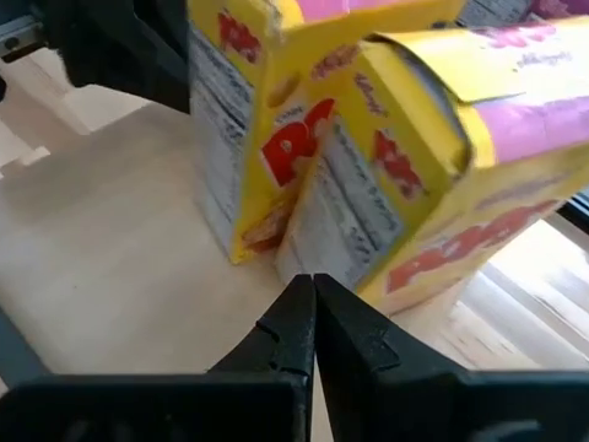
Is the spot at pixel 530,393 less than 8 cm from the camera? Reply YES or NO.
YES.
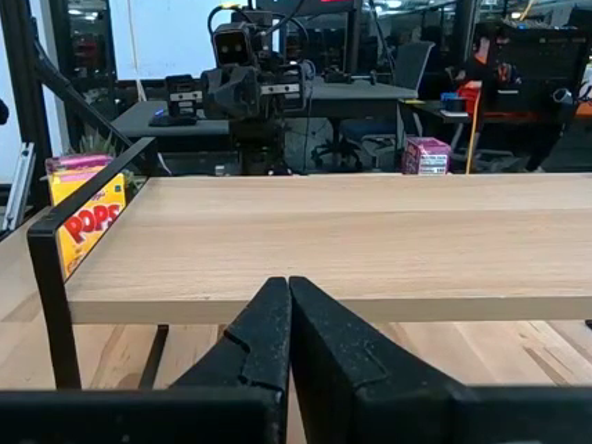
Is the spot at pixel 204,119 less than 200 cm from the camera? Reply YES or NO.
YES.
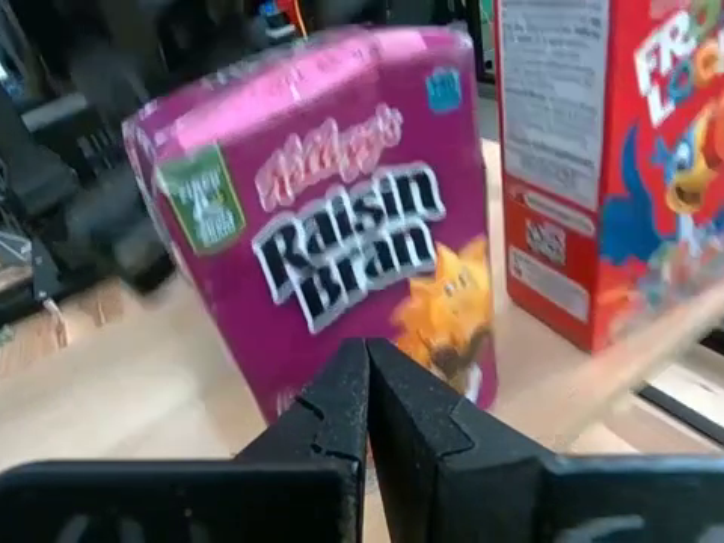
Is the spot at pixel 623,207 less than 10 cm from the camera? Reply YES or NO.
NO.
